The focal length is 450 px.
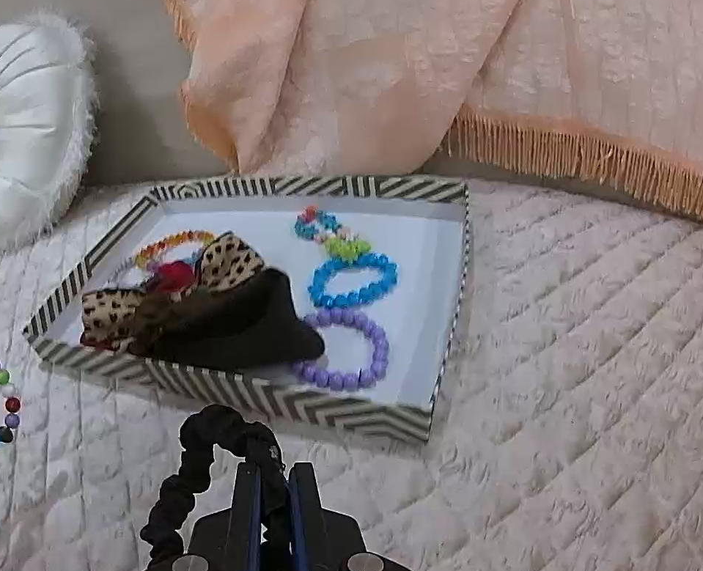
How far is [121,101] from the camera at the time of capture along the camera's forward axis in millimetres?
562

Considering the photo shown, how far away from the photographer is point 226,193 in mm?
442

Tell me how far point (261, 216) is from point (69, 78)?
13.77 inches

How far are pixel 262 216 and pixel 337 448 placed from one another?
0.265 m

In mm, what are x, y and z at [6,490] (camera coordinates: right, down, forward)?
(-235, 135, 220)

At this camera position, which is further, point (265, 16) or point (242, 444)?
point (265, 16)

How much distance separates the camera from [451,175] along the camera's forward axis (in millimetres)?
460

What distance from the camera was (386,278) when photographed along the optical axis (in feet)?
1.088

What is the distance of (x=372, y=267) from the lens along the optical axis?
13.87 inches

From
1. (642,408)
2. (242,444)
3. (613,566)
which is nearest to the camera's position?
(242,444)

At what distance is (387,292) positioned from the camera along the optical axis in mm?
329

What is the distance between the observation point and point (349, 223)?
40.6cm

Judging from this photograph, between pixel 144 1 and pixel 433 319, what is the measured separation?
54.2cm

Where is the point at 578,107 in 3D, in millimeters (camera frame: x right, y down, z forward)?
(214, -170, 360)

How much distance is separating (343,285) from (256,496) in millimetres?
249

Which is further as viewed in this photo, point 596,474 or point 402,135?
point 402,135

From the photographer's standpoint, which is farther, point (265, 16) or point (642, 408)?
point (265, 16)

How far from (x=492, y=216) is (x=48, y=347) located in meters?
0.394

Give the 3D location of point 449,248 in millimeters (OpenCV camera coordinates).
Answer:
(80, -32, 363)

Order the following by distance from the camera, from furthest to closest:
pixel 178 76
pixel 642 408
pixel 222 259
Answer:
pixel 178 76 > pixel 222 259 > pixel 642 408

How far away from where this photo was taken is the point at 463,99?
0.387 m

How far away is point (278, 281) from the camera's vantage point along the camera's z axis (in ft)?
0.847

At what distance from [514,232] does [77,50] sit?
583 mm
